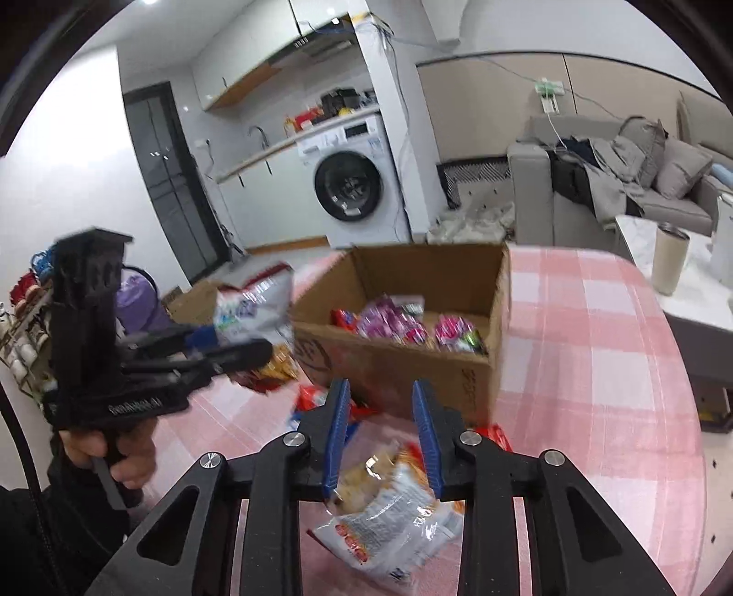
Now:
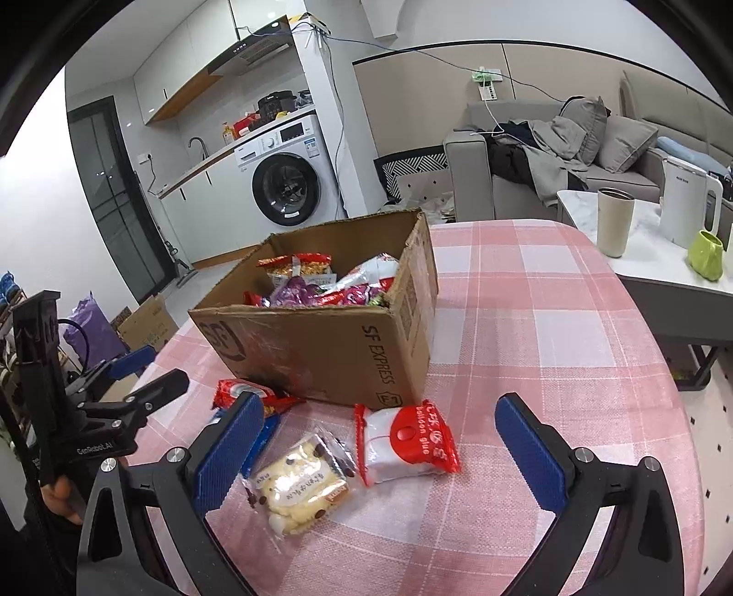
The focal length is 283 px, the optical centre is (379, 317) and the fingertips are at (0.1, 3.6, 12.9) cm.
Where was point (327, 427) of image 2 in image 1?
[401, 439]
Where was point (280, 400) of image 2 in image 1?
[360, 409]
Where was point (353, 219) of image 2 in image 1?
[439, 244]
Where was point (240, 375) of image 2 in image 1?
[319, 383]
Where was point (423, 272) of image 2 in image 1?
[505, 309]
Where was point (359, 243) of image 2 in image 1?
[446, 272]
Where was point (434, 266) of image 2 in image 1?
[510, 299]
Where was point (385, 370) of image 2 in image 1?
[470, 402]
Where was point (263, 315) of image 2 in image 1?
[364, 344]
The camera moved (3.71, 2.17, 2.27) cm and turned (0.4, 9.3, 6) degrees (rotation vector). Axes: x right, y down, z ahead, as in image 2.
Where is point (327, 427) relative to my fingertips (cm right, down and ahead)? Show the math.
Match in image 1: (401, 439)
Lens distortion: too large to triangulate
Depth by eye ≈ 22.5 cm
Right of the camera ≈ -4.4 cm
Down from the camera ≈ 9.3 cm
From the fingertips = (right, down, depth) - fingertips = (-4.4, 9.3, 22.5) - (0.1, 3.6, 12.9) = (-4.5, 5.7, 9.6) cm
Between the fingers? no
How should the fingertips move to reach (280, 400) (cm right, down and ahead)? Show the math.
Match in image 1: (360, 409)
Lens distortion: too large to triangulate
Depth by eye ≈ 23.5 cm
Right of the camera ≈ -8.8 cm
Down from the camera ≈ 7.3 cm
From the fingertips = (right, down, depth) - fingertips = (-8.8, 7.3, 23.5) - (0.1, 3.6, 12.9) = (-8.9, 3.7, 10.6) cm
Between the fingers? no
